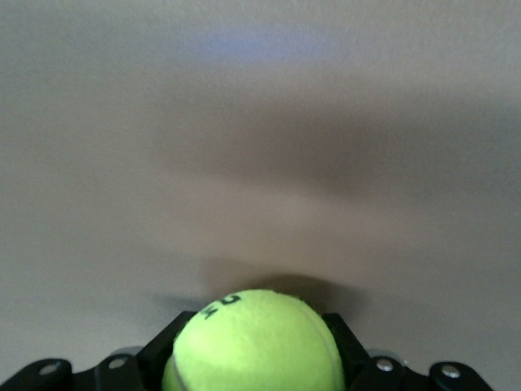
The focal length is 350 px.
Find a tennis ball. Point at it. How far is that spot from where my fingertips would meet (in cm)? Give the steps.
Where the fingertips would meet: pixel (263, 326), depth ~ 16.4 cm
Tennis ball: pixel (257, 353), depth ~ 10.4 cm
Ahead = object depth - fingertip depth = 10.4 - 16.4 = -6.0 cm
Right of the fingertips ~ 0.2 cm
Down from the fingertips ~ -1.4 cm
Distance = sqrt(ahead**2 + right**2 + down**2) = sqrt((-6.0)**2 + 0.2**2 + (-1.4)**2) = 6.2 cm
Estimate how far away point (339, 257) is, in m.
0.141
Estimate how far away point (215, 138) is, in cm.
12.7
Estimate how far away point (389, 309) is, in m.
0.149
